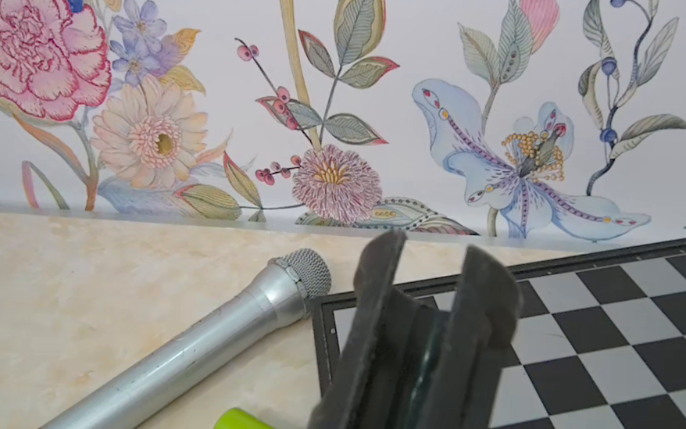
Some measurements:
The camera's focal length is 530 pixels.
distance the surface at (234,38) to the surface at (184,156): 13.4 centimetres
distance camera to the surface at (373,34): 44.9 centimetres
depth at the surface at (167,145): 54.7 centimetres
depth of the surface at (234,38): 47.5 centimetres
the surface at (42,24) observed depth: 50.8 centimetres
